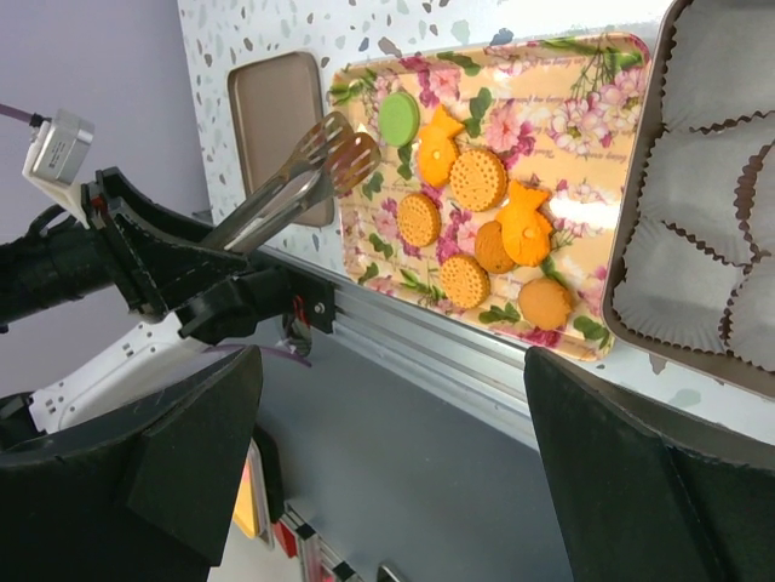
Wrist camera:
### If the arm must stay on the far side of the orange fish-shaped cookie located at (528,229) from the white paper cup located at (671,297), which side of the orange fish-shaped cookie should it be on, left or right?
left

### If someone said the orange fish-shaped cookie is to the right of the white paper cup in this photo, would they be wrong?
yes

